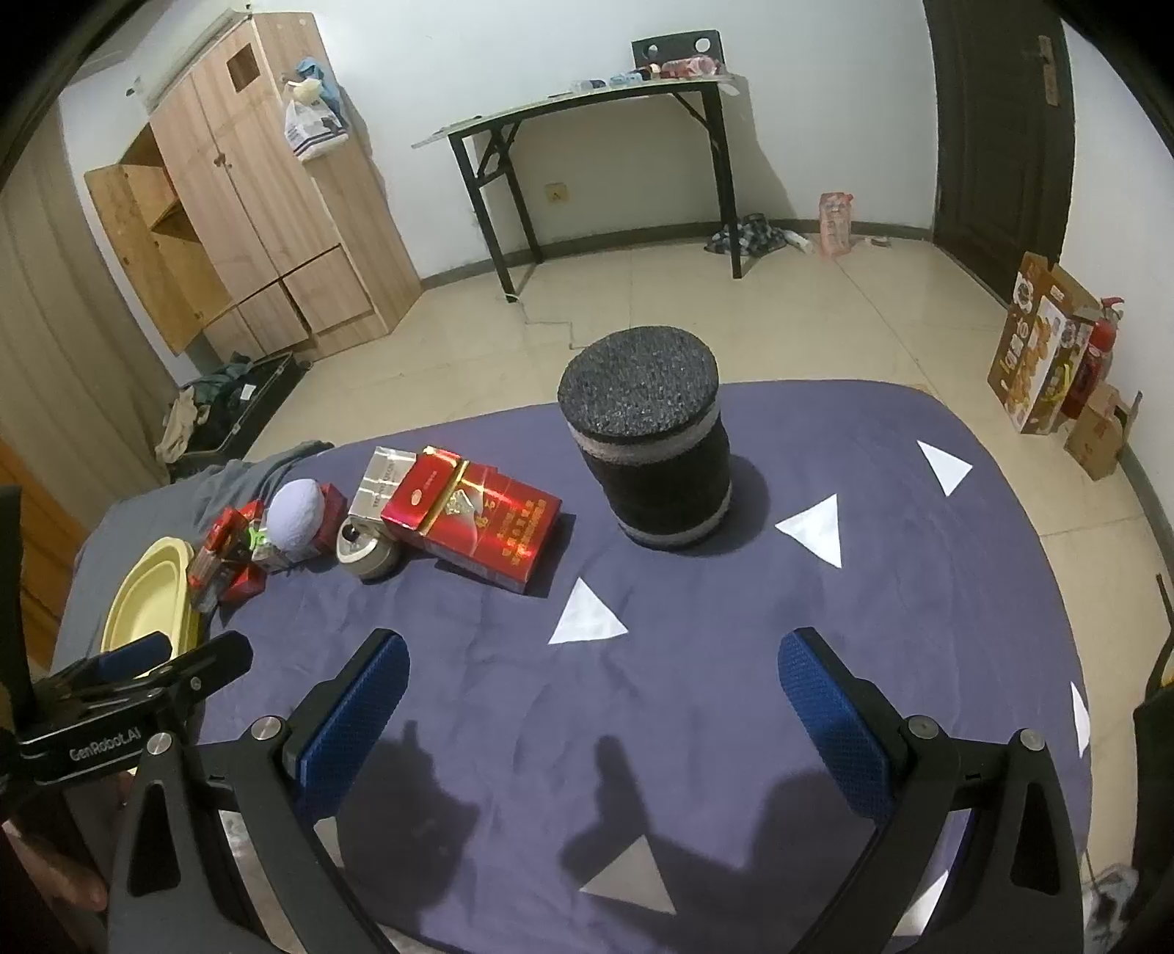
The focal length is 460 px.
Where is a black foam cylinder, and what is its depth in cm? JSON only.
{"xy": [637, 395], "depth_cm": 19.0}
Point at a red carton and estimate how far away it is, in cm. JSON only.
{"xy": [454, 508], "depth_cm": 26.0}
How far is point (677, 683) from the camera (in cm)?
21.4
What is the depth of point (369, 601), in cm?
30.0
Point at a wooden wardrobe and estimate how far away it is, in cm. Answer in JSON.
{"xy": [271, 253], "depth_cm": 150.4}
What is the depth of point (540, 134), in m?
1.546
